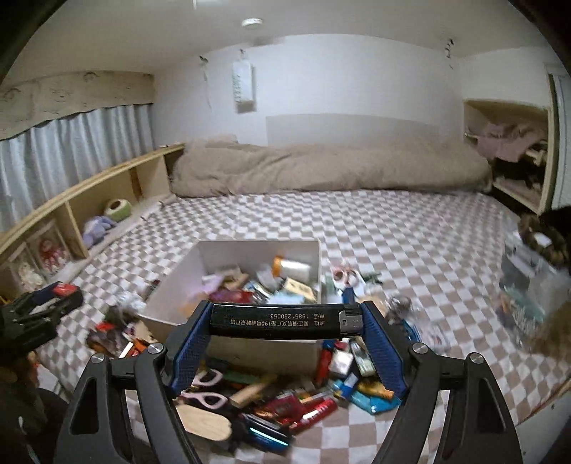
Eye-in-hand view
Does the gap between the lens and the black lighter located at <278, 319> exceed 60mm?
Yep
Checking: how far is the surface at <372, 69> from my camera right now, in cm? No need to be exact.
96cm from the camera.
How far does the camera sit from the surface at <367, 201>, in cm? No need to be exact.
93cm or so.
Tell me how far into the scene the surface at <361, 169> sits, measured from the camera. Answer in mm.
Around 999mm.
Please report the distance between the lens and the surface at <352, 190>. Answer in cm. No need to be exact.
It's 106cm away.
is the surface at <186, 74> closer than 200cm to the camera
Yep
